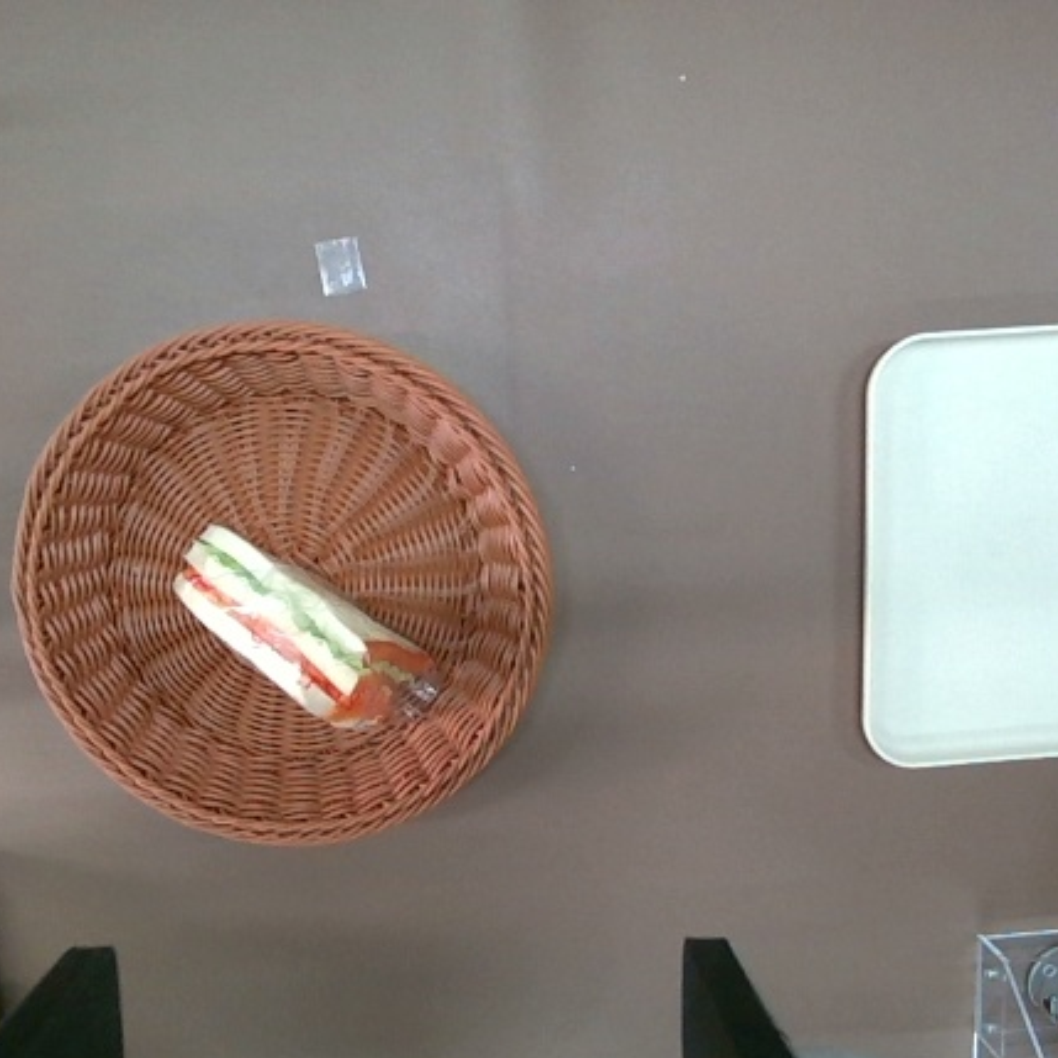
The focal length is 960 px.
Q1. Compared to 0.039 metres, is the sandwich wider? Answer yes or no.
A1. yes

Q2. I'd like the real length of the sandwich, please.
A2. around 0.161 metres

Q3. the basket broader than 0.14 metres
Answer yes or no.
A3. yes

Q4. What is the distance between the basket seen at (x=114, y=494) and the sandwich seen at (x=302, y=627), measured point to point?
A4. around 0.154 metres

